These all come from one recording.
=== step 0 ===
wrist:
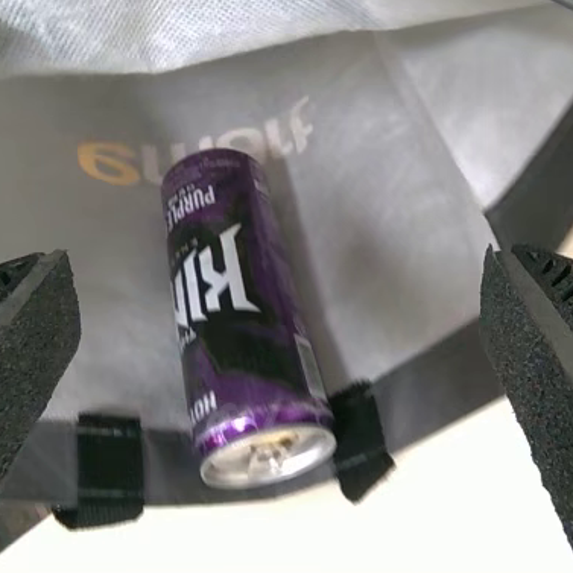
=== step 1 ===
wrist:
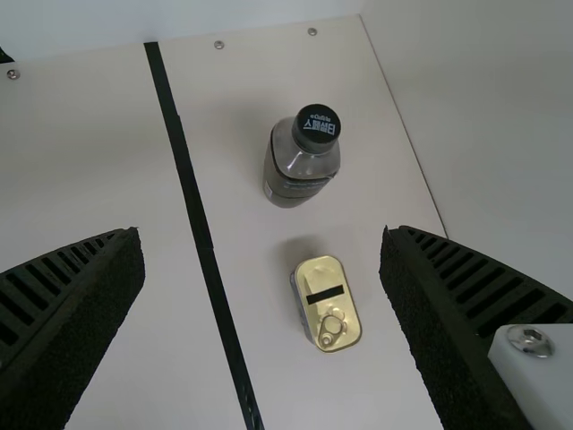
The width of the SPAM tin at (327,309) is 2.3 in.
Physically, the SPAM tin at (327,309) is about 3.9 in in length.
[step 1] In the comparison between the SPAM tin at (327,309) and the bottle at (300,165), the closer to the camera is the bottle.
